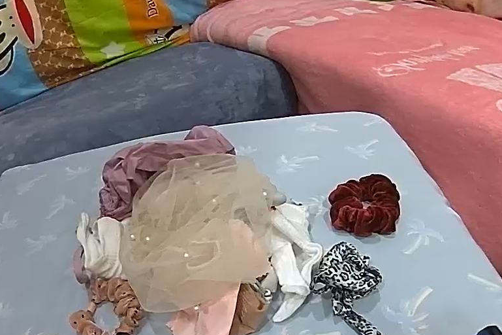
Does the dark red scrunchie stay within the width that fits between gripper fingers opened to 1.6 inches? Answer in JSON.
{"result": false}
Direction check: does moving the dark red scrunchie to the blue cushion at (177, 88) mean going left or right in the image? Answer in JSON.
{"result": "left"}
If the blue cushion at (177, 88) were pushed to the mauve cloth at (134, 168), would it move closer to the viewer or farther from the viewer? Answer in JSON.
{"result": "closer"}
